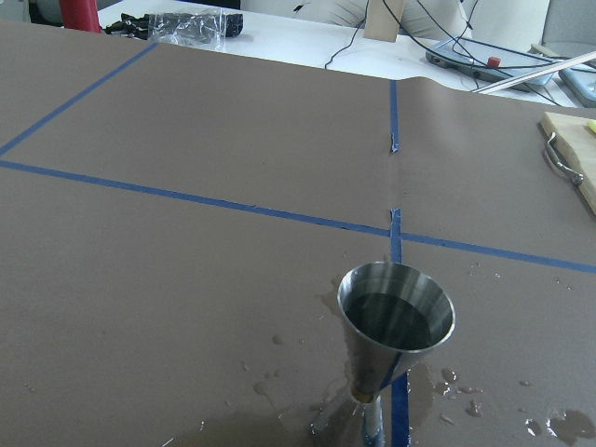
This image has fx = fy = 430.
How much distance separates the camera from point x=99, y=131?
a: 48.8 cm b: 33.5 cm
a: 48.8 cm
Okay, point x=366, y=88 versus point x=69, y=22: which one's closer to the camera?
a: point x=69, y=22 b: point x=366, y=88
b: point x=366, y=88
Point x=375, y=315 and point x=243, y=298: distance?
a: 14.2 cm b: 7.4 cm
a: 14.2 cm
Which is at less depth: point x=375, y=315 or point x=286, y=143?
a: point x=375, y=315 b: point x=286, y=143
a: point x=375, y=315
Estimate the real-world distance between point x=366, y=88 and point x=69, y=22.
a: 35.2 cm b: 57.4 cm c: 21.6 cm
b: 57.4 cm
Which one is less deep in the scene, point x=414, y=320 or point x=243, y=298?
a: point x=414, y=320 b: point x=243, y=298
a: point x=414, y=320
